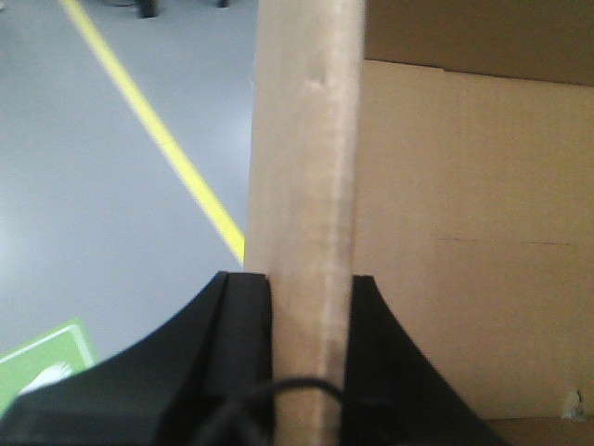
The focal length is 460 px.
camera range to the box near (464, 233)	336 mm
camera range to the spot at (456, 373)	314 mm
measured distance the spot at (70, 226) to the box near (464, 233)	1203 mm
